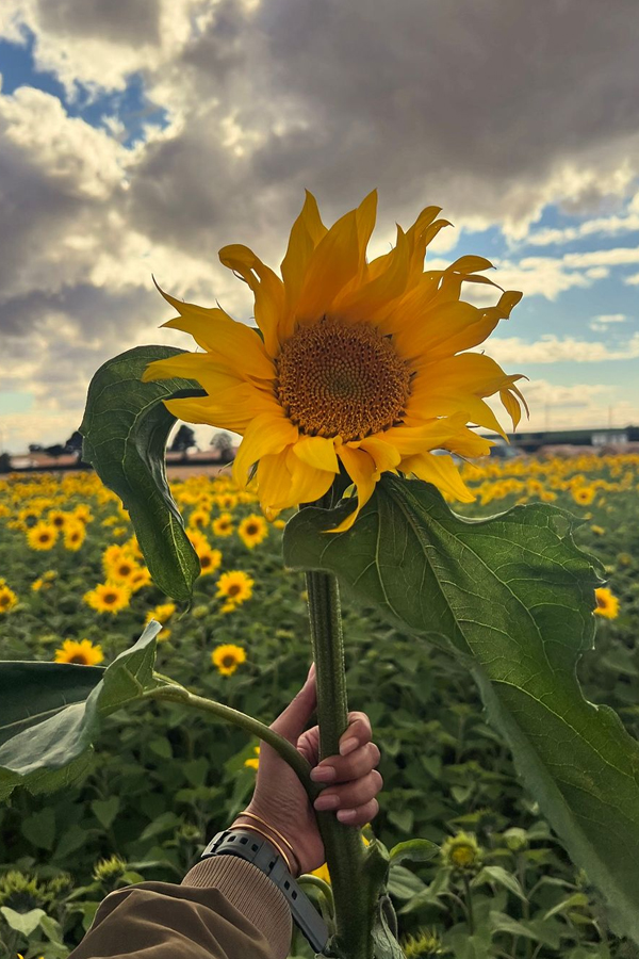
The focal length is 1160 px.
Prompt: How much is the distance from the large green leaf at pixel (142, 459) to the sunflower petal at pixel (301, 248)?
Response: Around 17.5 centimeters.

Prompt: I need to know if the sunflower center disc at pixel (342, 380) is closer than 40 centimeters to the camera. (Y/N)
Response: N.

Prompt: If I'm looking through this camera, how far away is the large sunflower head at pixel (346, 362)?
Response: Roughly 71.2 centimeters.

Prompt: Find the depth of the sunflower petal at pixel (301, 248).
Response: Maybe 68.4 centimeters.

